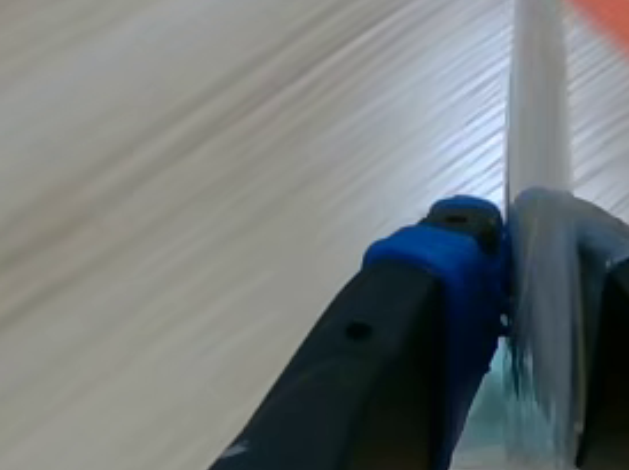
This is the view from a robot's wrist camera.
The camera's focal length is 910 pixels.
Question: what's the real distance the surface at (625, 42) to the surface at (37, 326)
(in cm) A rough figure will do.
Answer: 20 cm

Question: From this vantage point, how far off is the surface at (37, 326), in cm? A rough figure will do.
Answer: 28 cm

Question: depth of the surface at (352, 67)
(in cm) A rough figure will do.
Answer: 30 cm

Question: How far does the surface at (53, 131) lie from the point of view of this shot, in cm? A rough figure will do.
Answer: 32 cm

